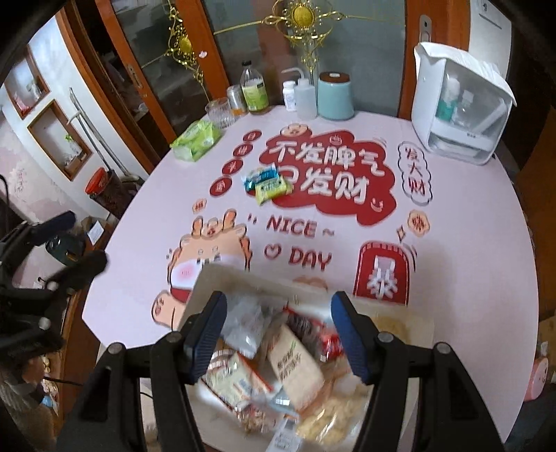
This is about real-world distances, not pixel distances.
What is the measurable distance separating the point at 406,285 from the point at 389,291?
0.033 meters

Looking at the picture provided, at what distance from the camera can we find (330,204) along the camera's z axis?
39.6 cm

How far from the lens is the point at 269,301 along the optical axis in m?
0.293

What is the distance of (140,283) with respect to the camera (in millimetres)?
386

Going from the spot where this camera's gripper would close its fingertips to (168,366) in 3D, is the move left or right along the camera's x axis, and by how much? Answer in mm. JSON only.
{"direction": "left", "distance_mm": 40}

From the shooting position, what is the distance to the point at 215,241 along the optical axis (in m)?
0.401

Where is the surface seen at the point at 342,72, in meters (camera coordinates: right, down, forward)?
(0.200, -0.519, 0.490)

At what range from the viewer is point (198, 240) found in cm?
41.0

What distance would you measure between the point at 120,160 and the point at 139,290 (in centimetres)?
138.2

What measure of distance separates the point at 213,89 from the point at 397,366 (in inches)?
34.55

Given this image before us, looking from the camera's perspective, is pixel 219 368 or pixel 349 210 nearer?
pixel 219 368

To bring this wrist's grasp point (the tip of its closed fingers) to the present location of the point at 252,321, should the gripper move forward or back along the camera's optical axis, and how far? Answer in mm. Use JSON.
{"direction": "forward", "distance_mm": 112}

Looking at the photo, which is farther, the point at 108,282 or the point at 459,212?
the point at 108,282

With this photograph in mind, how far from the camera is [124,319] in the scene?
0.350m

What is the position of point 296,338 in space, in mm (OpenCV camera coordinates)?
(23, 124, 246)

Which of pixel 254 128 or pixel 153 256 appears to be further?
pixel 254 128

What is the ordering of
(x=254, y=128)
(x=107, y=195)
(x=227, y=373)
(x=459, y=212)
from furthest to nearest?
(x=107, y=195), (x=254, y=128), (x=459, y=212), (x=227, y=373)

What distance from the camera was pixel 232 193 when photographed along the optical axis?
1.488 ft

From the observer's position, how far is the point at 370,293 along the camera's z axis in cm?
30.4

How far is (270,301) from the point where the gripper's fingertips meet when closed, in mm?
176

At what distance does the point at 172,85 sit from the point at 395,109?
2.978 ft

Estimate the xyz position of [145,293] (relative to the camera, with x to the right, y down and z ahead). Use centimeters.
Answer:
(-28.0, 11.4, 37.1)

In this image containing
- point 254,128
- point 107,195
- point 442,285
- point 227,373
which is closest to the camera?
point 227,373

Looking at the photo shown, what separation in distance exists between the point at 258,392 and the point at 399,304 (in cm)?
24.5

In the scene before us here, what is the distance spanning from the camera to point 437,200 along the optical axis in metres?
0.358

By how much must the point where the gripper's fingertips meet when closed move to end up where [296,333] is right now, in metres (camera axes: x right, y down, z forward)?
(0.023, 0.090, 0.134)

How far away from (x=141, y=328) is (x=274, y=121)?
649mm
